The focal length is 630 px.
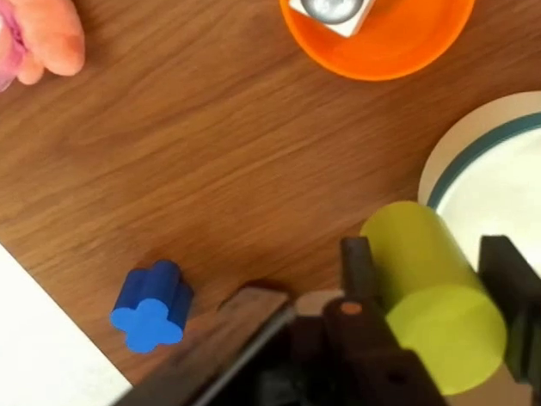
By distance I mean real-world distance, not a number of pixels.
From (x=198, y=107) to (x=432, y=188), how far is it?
13.5 centimetres

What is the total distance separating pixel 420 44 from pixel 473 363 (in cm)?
23.3

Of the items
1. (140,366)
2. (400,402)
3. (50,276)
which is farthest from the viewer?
(140,366)

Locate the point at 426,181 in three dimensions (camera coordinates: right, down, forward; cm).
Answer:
(8.5, -1.2, 33.8)

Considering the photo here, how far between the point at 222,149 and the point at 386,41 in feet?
0.368

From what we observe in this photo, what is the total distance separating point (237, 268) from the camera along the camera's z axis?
40.4 centimetres

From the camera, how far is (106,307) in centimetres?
42.8

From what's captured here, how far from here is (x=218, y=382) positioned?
9.8 cm

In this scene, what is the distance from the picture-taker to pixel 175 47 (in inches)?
13.30

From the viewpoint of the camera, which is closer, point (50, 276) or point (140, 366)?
point (50, 276)

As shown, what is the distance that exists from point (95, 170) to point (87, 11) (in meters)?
0.092

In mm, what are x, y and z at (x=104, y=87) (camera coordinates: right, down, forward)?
(-89, -63, 352)

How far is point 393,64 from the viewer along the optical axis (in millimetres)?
304

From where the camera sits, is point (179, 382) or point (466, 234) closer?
point (179, 382)

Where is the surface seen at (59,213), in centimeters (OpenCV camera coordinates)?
(-12.7, 0.7, 39.5)

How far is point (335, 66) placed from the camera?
0.980ft

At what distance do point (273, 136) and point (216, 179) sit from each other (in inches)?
1.75

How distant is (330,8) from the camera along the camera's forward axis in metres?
0.248

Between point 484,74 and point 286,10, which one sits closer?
point 286,10

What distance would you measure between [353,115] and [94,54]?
142mm

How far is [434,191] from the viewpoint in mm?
312

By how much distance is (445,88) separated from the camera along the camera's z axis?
0.337 meters

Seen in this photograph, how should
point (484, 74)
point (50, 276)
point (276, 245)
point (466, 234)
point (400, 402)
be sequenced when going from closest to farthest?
1. point (400, 402)
2. point (484, 74)
3. point (466, 234)
4. point (276, 245)
5. point (50, 276)
